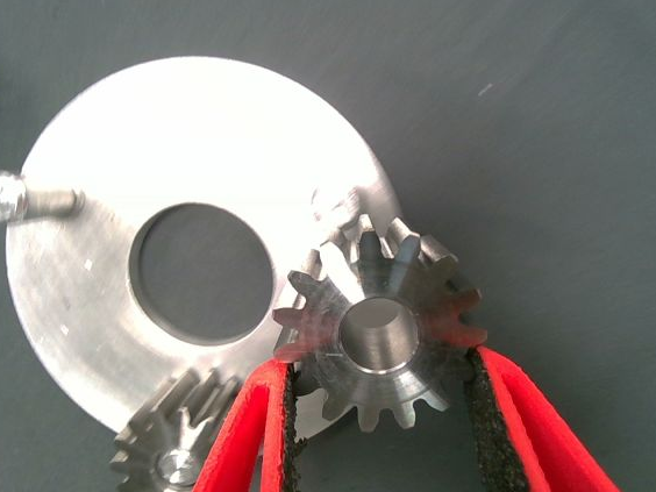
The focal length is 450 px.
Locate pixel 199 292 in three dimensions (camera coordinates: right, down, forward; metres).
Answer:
(-0.045, 0.016, 0.157)

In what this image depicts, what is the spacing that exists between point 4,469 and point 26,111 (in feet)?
0.450

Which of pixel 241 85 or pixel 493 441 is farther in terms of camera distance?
pixel 241 85

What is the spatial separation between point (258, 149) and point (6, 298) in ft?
0.358

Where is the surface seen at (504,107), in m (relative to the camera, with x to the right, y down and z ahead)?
(0.055, -0.043, 0.139)

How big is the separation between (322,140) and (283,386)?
83 mm

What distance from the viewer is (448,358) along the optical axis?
0.085 meters

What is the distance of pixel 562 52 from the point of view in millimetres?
135

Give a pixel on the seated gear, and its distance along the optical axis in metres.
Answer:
(173,457), 0.132 metres

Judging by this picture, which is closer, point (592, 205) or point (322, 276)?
point (322, 276)

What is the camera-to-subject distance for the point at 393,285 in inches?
3.22

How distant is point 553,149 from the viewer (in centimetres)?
14.0

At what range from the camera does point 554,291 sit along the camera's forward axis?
0.484 feet

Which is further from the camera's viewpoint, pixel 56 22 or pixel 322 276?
pixel 56 22

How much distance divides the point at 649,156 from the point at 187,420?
16.3cm

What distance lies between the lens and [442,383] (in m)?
0.087

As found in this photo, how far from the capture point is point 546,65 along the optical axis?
5.37 inches

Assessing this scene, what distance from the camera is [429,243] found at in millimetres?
87
